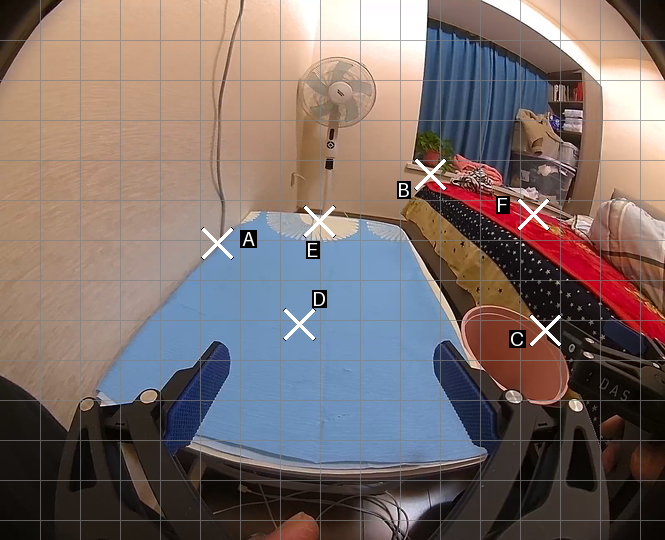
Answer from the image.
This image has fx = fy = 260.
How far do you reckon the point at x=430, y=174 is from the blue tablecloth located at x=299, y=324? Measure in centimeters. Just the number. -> 174.5
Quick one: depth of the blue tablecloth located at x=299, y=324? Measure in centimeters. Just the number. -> 35.9
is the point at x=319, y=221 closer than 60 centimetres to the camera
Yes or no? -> No
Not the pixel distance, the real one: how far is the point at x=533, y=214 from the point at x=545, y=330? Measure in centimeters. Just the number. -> 84.0
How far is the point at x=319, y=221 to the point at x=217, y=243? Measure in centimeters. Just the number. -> 31.2
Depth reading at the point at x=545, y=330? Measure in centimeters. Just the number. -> 39.1
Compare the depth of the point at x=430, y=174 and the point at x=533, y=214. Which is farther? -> point at x=430, y=174
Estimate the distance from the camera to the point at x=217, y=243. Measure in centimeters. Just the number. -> 55.2
